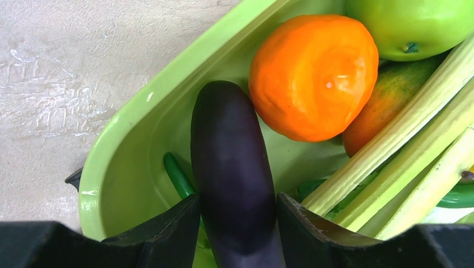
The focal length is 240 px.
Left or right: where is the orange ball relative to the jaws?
Right.

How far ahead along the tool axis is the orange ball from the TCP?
2.9 centimeters.

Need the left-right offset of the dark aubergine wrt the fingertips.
Left 0.4 centimeters.

